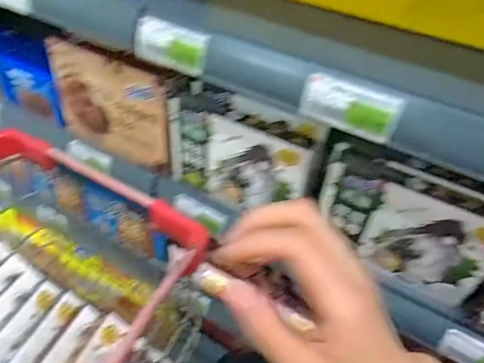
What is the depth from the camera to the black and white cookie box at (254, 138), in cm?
53.1
